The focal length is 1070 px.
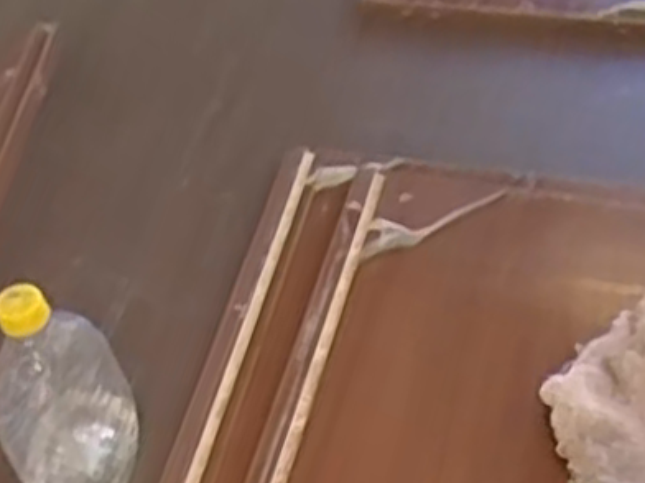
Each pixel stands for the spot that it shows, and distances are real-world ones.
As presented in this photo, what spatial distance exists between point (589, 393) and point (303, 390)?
207mm

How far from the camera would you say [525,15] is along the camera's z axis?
1.095m

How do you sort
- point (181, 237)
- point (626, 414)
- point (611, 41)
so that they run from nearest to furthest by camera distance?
point (626, 414) < point (181, 237) < point (611, 41)

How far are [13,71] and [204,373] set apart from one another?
0.386m

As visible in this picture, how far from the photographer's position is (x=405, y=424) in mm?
781

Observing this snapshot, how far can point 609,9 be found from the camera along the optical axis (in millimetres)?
1099

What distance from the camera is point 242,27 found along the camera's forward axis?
119.5 centimetres

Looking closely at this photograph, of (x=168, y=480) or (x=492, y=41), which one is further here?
(x=492, y=41)

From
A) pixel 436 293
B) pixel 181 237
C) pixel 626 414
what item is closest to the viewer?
pixel 626 414

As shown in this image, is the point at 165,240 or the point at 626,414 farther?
the point at 165,240

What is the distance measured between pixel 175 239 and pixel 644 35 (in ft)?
1.697

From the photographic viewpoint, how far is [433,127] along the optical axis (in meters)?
1.122

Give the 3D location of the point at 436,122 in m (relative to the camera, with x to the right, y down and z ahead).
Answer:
(0.120, -0.125, 1.120)

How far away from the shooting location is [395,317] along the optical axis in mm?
838

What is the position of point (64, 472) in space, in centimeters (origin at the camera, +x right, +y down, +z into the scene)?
(-17.7, 15.9, 74.3)

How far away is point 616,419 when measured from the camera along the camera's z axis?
72.9 cm

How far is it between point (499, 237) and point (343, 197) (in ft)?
0.479

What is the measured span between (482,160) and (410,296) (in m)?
0.315

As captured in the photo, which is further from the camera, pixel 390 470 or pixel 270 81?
pixel 270 81

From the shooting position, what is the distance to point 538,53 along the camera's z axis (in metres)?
1.069

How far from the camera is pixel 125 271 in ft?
3.001

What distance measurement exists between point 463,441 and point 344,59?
483 millimetres

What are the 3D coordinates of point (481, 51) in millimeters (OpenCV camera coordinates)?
(162, -194, 1092)
